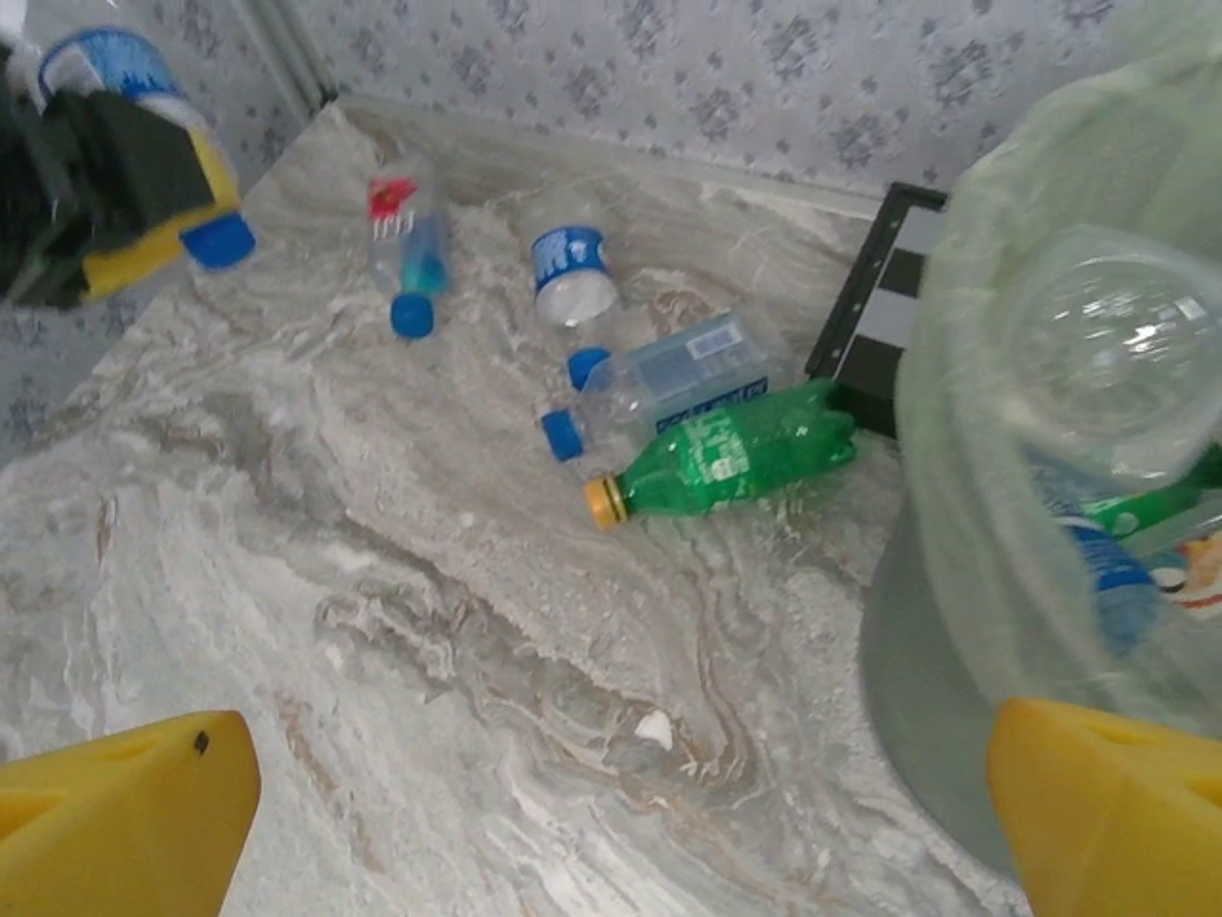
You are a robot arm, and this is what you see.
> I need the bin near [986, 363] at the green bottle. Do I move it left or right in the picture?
left
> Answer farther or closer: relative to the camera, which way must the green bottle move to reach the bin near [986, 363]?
closer
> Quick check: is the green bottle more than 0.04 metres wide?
Yes
